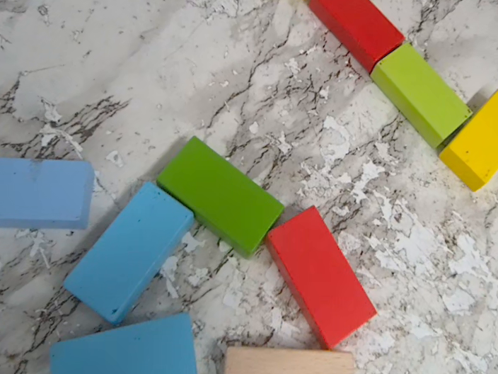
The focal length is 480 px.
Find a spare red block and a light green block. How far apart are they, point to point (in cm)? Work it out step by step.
Spare red block: at (320, 276), depth ≈ 23.4 cm
Light green block: at (419, 90), depth ≈ 29.3 cm
Offset across the image ≈ 11.0 cm
Depth offset = 29.3 - 23.4 = 5.9 cm
Distance = √(offset across the image² + depth offset²) = √(11.0² + 5.9²) = 12.5 cm
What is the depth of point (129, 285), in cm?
21.7
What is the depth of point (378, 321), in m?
0.247
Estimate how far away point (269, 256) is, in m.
0.249
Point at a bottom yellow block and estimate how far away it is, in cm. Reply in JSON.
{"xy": [487, 137], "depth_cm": 29.1}
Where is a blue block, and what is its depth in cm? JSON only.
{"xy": [121, 363], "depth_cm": 20.3}
